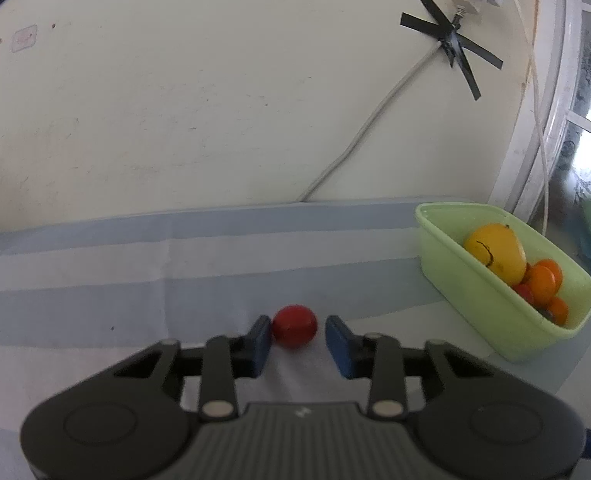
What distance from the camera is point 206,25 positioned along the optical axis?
203 mm

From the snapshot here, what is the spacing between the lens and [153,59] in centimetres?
20.4

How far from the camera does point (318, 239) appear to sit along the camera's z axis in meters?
0.27

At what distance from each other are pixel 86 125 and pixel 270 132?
19.5cm

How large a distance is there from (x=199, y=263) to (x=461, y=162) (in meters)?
0.43

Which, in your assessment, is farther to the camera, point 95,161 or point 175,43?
point 95,161

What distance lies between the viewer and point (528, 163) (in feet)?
1.36

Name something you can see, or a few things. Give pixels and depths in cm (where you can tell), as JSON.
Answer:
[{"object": "yellow fruit", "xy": [497, 253], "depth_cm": 18.9}, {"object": "grey cable", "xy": [359, 134]}, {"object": "small red fruit", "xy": [295, 325], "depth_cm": 14.6}]

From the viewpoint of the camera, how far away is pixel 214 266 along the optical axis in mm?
214

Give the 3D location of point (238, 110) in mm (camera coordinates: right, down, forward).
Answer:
(-58, -130, 265)

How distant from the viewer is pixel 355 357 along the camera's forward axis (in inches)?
3.68

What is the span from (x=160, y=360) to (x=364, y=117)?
32.5cm

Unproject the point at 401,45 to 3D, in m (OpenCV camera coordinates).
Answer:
(0.124, -0.236, 0.270)

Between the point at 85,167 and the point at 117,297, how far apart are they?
0.527 feet

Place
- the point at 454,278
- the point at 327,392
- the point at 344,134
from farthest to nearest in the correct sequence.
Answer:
1. the point at 344,134
2. the point at 454,278
3. the point at 327,392

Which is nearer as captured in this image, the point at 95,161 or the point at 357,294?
the point at 357,294

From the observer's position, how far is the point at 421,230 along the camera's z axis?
220 mm

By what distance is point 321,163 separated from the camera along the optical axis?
333 mm
